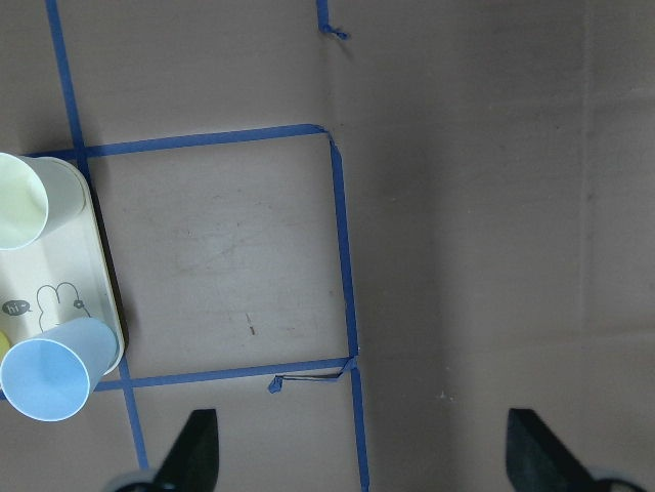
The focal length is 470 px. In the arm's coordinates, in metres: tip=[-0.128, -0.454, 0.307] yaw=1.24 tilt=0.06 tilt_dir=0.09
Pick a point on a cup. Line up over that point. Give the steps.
Cup: at (51, 371)
Where the gripper would land: (337, 253)
Gap right in the image ~ -0.278 m
Gap up in the image ~ -0.102 m
Image right, in the arm's axes = (cos(yaw), sin(yaw)) = (cos(1.24), sin(1.24)) = (0.325, 0.946)
Image up, in the arm's axes = (-sin(yaw), cos(yaw)) = (-0.946, 0.325)
Move = gap right * image right + gap up * image up = -0.278 * (0.325, 0.946) + (-0.102) * (-0.946, 0.325) = (0.006, -0.296) m
New position = tip + move = (-0.128, -0.454) + (0.006, -0.296) = (-0.122, -0.750) m
Distance to move = sqrt(0.006**2 + (-0.296)**2) = 0.296 m
Lined up already (within 0.02 m)? 0.296 >= 0.02, so no
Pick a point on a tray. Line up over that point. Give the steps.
Tray: at (55, 282)
Where the gripper would land: (337, 253)
Gap right in the image ~ -0.281 m
Gap up in the image ~ -0.022 m
Image right, in the arm's axes = (cos(yaw), sin(yaw)) = (cos(1.24), sin(1.24)) = (0.325, 0.946)
Image up, in the arm's axes = (-sin(yaw), cos(yaw)) = (-0.946, 0.325)
Move = gap right * image right + gap up * image up = -0.281 * (0.325, 0.946) + (-0.022) * (-0.946, 0.325) = (-0.071, -0.273) m
New position = tip + move = (-0.128, -0.454) + (-0.071, -0.273) = (-0.199, -0.727) m
Distance to move = sqrt((-0.071)**2 + (-0.273)**2) = 0.282 m
Lined up already (within 0.02 m)? 0.282 >= 0.02, so no
